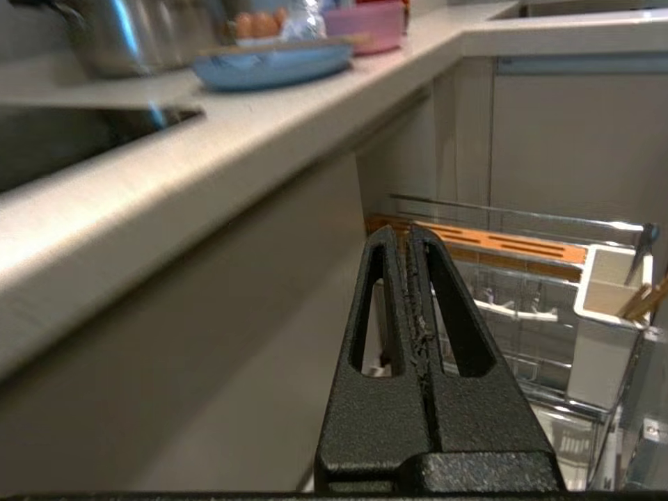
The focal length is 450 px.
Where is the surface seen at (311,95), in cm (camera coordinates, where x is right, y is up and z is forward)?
(-2.2, 14.9, 43.8)

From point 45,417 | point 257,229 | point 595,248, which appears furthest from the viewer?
point 595,248

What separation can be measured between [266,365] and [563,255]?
1.484 ft

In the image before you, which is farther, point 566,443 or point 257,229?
point 566,443

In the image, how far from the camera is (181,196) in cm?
29.2

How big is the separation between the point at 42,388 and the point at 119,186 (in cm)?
12.5

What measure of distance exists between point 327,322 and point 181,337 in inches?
8.63

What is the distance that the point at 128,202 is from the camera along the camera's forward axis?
0.266m

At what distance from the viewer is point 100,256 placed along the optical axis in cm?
25.2

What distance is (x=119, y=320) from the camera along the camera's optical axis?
29.3cm

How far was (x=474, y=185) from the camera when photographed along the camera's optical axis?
0.848m

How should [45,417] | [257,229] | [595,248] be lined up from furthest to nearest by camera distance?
[595,248], [257,229], [45,417]

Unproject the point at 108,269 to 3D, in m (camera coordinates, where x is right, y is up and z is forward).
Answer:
(-0.126, -0.011, 0.258)

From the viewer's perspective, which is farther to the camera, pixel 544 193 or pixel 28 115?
pixel 544 193

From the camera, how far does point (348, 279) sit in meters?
0.565

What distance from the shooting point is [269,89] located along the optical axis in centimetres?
48.3

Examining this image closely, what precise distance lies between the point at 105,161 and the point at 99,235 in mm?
107

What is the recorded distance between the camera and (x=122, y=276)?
0.266 metres

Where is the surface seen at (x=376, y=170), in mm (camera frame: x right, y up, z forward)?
(82, 154, 865)

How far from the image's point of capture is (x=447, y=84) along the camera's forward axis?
742 mm

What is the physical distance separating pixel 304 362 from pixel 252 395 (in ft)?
0.273

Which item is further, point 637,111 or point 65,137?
point 637,111

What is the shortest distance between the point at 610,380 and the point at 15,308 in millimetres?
633
